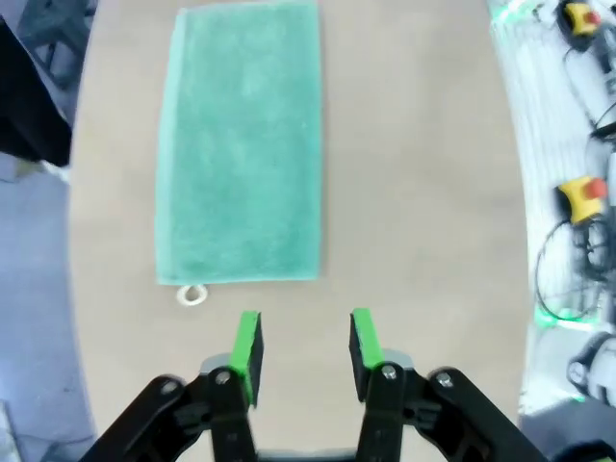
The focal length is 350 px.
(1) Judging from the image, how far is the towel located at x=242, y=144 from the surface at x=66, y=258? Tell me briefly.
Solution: Roughly 1.205 m in a straight line.
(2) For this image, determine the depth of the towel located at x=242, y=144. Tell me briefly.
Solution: Around 0.379 m.
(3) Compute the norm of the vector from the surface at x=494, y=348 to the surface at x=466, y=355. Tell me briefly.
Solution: 0.046 m
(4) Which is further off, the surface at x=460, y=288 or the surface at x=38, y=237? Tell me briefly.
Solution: Probably the surface at x=38, y=237.
